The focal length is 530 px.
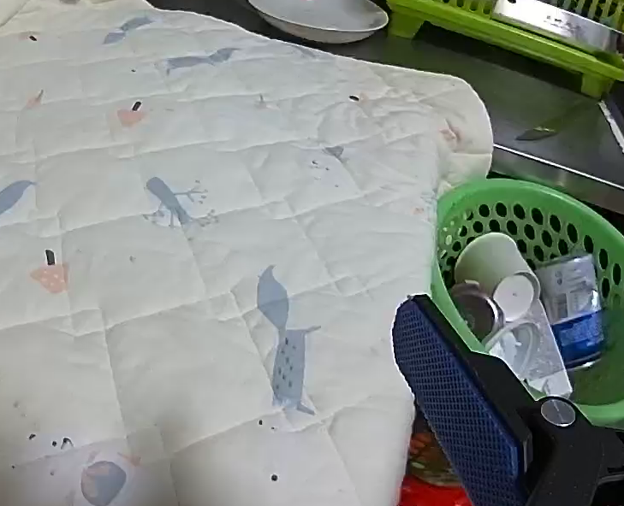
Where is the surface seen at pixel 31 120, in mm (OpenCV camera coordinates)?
(-224, -103, 371)

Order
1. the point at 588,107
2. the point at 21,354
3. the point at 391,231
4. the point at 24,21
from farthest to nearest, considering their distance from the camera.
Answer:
the point at 588,107, the point at 24,21, the point at 391,231, the point at 21,354

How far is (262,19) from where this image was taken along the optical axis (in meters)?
0.630

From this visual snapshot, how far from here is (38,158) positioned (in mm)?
343

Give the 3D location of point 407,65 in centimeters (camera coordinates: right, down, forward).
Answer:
(12.1, -21.8, 60.3)

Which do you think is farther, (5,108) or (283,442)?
(5,108)

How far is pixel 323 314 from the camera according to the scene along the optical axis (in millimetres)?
307

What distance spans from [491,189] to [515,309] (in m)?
0.121

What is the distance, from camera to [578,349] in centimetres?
47.8

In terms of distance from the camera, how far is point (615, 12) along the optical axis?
0.574m

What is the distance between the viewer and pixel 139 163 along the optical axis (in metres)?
0.364

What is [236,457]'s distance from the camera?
23.5cm

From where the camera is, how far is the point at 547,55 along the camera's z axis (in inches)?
25.06

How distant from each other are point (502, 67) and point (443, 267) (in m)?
0.308

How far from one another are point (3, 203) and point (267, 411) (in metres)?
0.216

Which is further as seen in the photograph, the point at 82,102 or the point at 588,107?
the point at 588,107

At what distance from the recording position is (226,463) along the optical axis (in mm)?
232

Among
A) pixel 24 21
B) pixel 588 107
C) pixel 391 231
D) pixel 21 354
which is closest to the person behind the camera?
pixel 21 354

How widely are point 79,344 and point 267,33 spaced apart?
0.471m

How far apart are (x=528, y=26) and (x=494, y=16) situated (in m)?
0.049

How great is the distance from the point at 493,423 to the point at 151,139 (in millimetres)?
357

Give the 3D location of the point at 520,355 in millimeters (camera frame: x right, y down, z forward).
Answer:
(188, 95, 439)

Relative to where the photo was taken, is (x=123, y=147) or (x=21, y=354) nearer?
(x=21, y=354)
